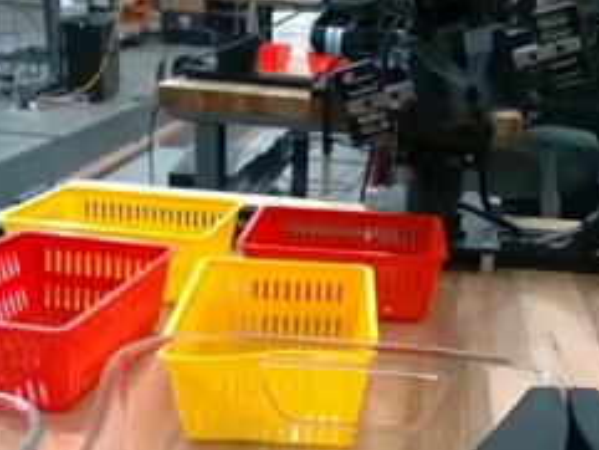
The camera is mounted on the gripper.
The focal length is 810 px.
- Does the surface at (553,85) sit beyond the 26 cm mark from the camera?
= yes
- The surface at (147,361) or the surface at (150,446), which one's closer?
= surface at (150,446)
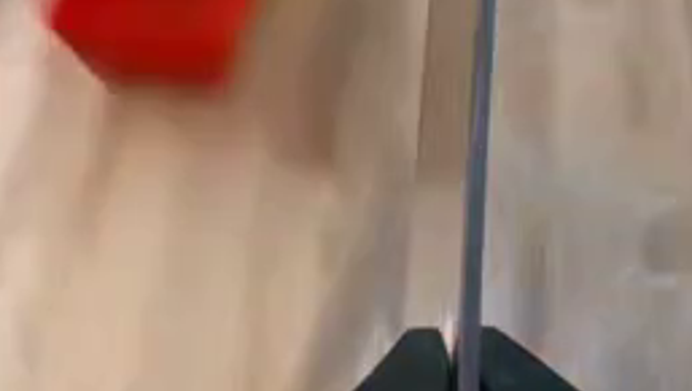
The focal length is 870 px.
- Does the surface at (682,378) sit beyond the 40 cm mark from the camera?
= yes
